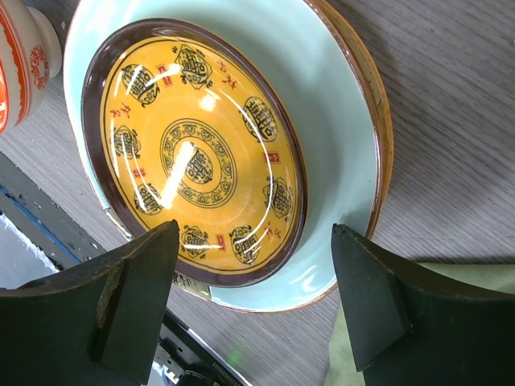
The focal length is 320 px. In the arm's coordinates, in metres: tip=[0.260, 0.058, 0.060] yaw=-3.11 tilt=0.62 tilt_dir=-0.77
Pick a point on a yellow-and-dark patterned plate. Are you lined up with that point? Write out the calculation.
Yellow-and-dark patterned plate: at (193, 149)
Spot straight below the gripper: (270, 212)
Gap right in the picture: about -0.049 m
Gap up in the picture: about 0.026 m
Picture right, in the arm's axes = (cos(yaw), sin(yaw)) = (cos(-3.11), sin(-3.11)) = (-1.000, -0.032)
Picture up, in the arm's axes = (-sin(yaw), cos(yaw)) = (0.032, -1.000)
Move = gap right * picture right + gap up * picture up = -0.049 * (-1.000, -0.032) + 0.026 * (0.032, -1.000) = (0.050, -0.024) m
Goal = tip + move = (0.260, 0.058) + (0.050, -0.024) = (0.310, 0.034) m
Length of the move = sqrt(0.050^2 + (-0.024)^2) = 0.055 m
Lined up (within 0.02 m)? 0.055 >= 0.02, so no
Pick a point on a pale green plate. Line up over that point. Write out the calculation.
Pale green plate: at (342, 137)
Spot straight below the gripper: (270, 212)
Gap right in the picture: about 0.034 m
Gap up in the picture: about 0.047 m
Picture right, in the arm's axes = (cos(yaw), sin(yaw)) = (cos(-3.11), sin(-3.11)) = (-1.000, -0.032)
Picture up, in the arm's axes = (-sin(yaw), cos(yaw)) = (0.032, -1.000)
Move = gap right * picture right + gap up * picture up = 0.034 * (-1.000, -0.032) + 0.047 * (0.032, -1.000) = (-0.032, -0.048) m
Goal = tip + move = (0.260, 0.058) + (-0.032, -0.048) = (0.228, 0.010) m
Length of the move = sqrt((-0.032)^2 + (-0.048)^2) = 0.058 m
Lined up before moving (within 0.02 m)? 0.058 >= 0.02, so no
